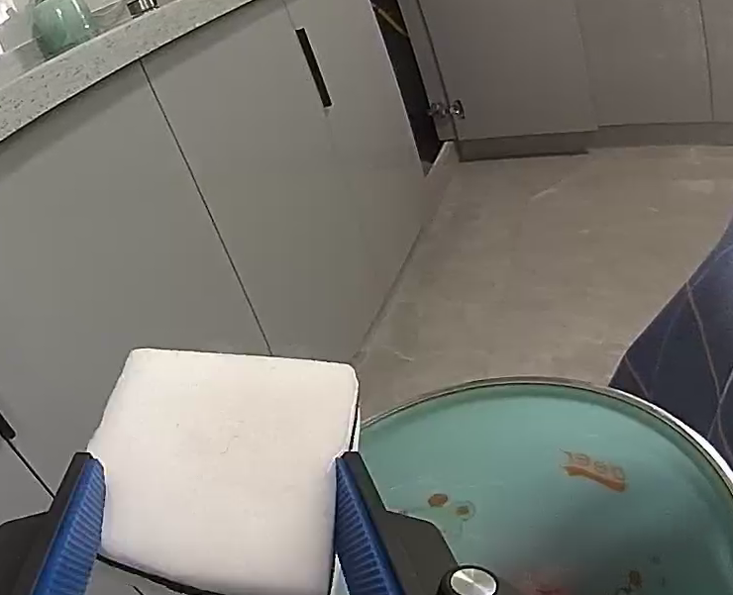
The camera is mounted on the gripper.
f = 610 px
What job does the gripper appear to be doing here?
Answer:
It seems to be about to wipe stains off a round surface with a soft pad.
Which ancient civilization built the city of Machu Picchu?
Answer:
Machu Picchu was built by the Inca.
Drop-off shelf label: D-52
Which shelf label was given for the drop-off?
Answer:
D-52
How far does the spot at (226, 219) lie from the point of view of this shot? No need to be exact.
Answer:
I'd estimate 805 millimeters.
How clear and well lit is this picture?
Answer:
The lighting is even and a little dim, and the picture is slightly soft but easy to make out.
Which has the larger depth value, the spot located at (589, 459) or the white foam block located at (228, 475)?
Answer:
The spot located at (589, 459) sits farther back.
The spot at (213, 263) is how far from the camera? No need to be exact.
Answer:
I'd estimate 780 millimeters.
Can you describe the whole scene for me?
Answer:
A gripper with blue ribbed fingers holds a white, soft-looking block near a round green surface with reddish-brown marks on it. Behind it are plain grey cabinets under a speckled countertop, and one cabinet door stands open. The floor is a greyish beige, and some dark blue material with thin crossing lines shows at the right edge.
